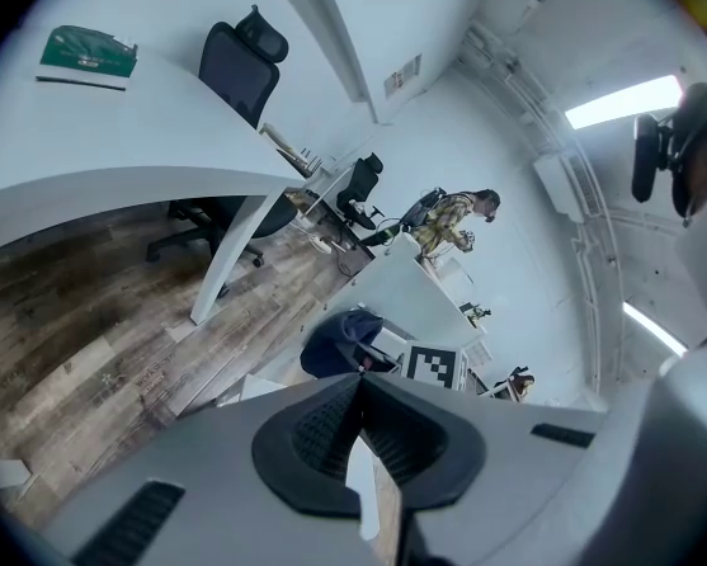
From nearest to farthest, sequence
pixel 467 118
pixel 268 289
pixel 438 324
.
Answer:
pixel 438 324 < pixel 268 289 < pixel 467 118

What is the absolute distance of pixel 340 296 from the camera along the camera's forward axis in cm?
28.2

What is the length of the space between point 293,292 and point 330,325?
1.066 metres

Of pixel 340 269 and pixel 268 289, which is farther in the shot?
pixel 340 269

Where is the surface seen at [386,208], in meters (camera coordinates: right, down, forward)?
(0.474, -1.081, 2.654)

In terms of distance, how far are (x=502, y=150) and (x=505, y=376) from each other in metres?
4.242

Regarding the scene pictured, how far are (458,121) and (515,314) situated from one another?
3224mm

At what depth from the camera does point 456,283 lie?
1.353 metres

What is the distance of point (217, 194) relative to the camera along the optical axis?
271 millimetres

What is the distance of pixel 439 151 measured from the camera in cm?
221.2

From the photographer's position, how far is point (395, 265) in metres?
0.250

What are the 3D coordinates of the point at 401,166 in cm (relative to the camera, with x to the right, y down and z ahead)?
(66.5, -163.3, 240.3)

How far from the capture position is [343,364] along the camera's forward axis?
277 mm

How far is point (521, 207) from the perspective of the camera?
85.84 inches

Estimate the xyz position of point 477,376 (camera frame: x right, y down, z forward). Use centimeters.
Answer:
(258.2, 195.3, 332.0)

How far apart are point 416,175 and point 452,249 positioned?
119.0 cm

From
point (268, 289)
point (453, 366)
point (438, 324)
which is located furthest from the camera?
point (268, 289)

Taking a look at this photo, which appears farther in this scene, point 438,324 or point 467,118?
point 467,118

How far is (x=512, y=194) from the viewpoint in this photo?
2.158 m

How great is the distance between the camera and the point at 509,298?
2.671 meters

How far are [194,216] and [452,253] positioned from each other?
9.733ft

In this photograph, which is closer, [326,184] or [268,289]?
[268,289]

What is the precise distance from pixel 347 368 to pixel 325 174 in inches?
111.40
